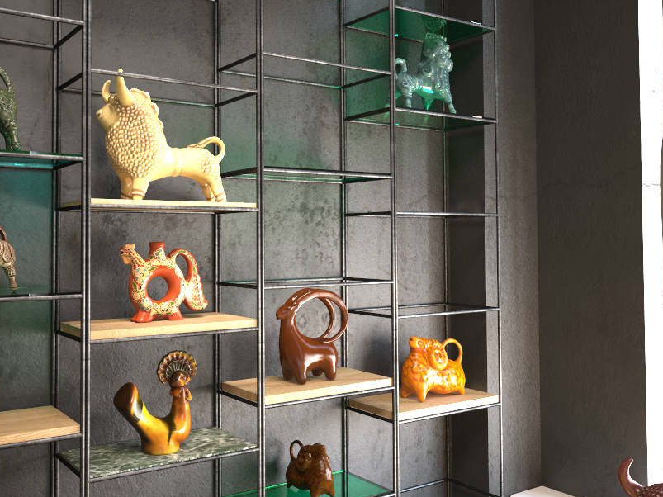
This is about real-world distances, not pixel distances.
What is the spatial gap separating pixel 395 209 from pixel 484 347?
0.73 m

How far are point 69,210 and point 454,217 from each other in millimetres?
1482

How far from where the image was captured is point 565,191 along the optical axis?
281 centimetres

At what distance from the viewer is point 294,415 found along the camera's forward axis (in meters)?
2.46

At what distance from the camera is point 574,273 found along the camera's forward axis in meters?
2.78

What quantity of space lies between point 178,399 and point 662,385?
1.69 metres

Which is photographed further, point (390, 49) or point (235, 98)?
point (390, 49)

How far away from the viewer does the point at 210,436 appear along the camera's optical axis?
7.09ft

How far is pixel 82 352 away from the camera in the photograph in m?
1.76

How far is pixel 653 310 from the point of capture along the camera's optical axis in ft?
8.52

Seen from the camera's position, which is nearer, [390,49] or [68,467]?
[68,467]

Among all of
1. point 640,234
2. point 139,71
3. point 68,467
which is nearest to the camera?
point 68,467

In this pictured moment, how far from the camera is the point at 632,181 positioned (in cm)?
259

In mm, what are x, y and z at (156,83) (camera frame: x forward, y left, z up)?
(2155, 526, 495)

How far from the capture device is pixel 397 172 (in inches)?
107

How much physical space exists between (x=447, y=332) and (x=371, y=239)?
513mm

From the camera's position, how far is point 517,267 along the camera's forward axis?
2.84 meters

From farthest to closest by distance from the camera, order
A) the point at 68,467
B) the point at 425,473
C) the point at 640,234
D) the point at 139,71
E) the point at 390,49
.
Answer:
the point at 425,473
the point at 640,234
the point at 390,49
the point at 139,71
the point at 68,467

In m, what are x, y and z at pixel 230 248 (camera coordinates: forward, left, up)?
(2.31, 0.32, 0.00)

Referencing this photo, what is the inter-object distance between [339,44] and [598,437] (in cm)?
169

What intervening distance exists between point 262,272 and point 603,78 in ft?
4.88

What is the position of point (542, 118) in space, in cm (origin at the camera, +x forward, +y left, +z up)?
(288, -83, 51)

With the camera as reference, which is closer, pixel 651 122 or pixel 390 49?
pixel 390 49
